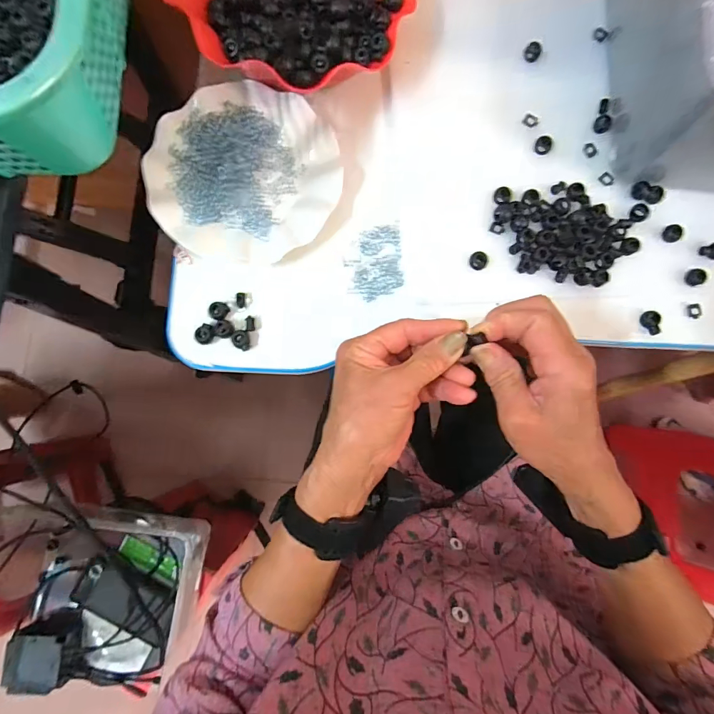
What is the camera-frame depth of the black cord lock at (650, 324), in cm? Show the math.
Edge pixels: (651, 310), (651, 335)
Real span across the line of sight ≈ 2.5 cm
Apparent span = 335 − 310 = 25 px
Focal length ≈ 400 px
Distance from the camera = focal length × real span ÷ apparent span = 400 × 2.5 ÷ 25 = 40.0 cm
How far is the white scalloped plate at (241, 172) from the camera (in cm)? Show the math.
Edge pixels: (140, 172), (343, 172)
Real span across the line of sight ≈ 19.7 cm
Apparent span = 343 − 140 = 203 px
Distance from the camera = focal length × real span ÷ apparent span = 400 × 19.7 ÷ 203 = 38.8 cm
